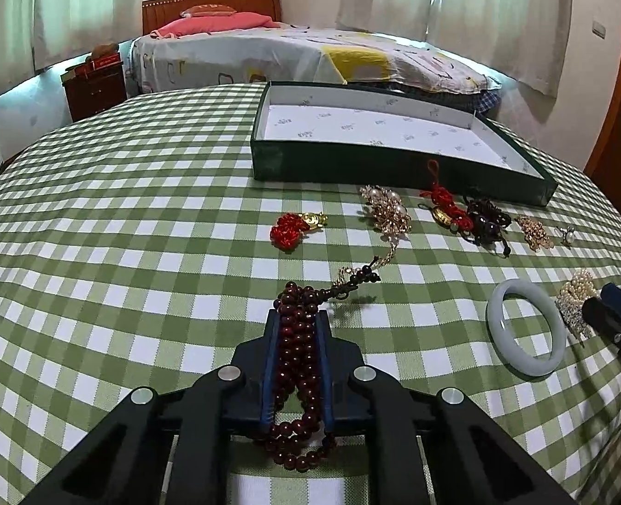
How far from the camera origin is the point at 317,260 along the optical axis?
16.5 centimetres

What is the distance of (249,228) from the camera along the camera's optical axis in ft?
0.588

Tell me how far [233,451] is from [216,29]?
86.68 inches

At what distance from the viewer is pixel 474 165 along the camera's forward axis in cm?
20.9

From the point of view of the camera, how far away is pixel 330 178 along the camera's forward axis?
0.719 ft

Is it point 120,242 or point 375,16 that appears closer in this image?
point 120,242

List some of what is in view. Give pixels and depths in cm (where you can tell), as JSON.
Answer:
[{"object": "pearl-and-gold brooch", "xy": [386, 210], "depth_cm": 18.6}, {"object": "dark red bead bracelet", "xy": [298, 366]}, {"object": "empty dark green box", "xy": [390, 136], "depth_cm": 30.5}, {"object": "red knot charm", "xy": [291, 228], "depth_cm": 16.8}]

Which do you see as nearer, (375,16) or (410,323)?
(410,323)

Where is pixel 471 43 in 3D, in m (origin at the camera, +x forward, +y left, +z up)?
(1.129, -0.972, 1.221)

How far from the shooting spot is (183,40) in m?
0.912

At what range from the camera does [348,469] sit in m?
0.089

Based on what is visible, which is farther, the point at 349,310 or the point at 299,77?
the point at 299,77

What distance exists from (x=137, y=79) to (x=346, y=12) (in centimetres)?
165.0

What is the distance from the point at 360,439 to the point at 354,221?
0.137 meters

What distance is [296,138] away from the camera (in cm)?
27.4

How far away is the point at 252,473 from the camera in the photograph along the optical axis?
8.4 cm

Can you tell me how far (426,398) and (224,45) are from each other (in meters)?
0.981

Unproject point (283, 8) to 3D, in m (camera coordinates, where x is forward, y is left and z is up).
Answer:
(2.045, 0.237, 2.435)
